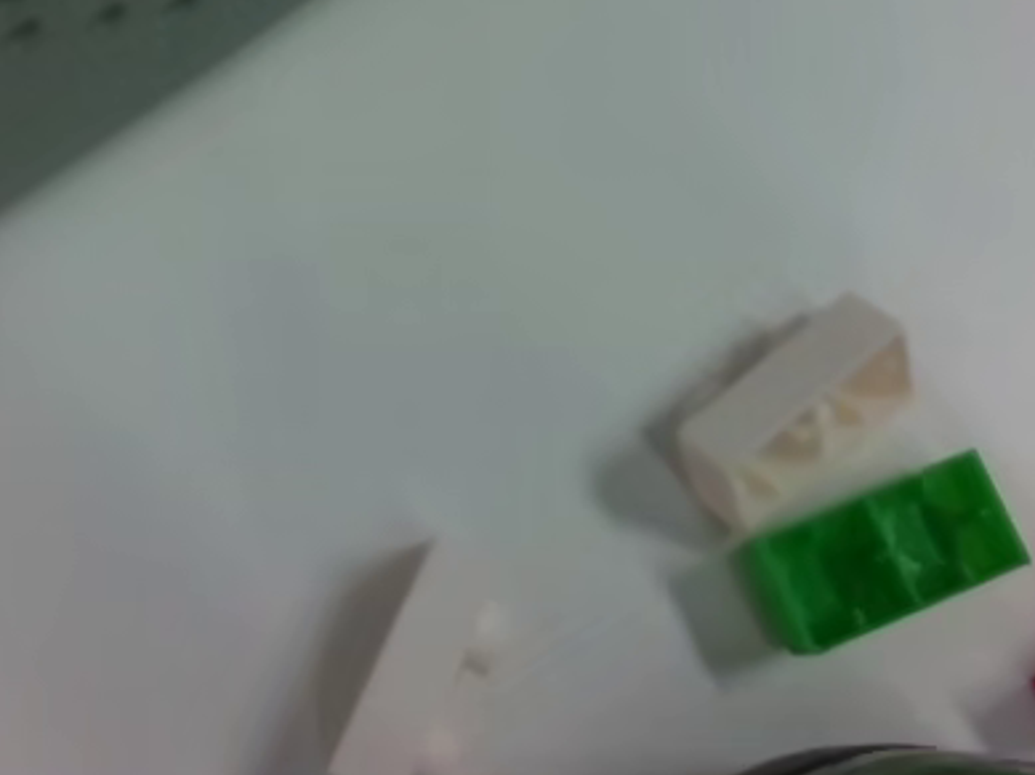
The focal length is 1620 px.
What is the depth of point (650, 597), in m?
0.220
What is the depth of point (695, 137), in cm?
23.8
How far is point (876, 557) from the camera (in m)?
0.212
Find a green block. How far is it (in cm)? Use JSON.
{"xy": [884, 552], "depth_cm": 21.2}
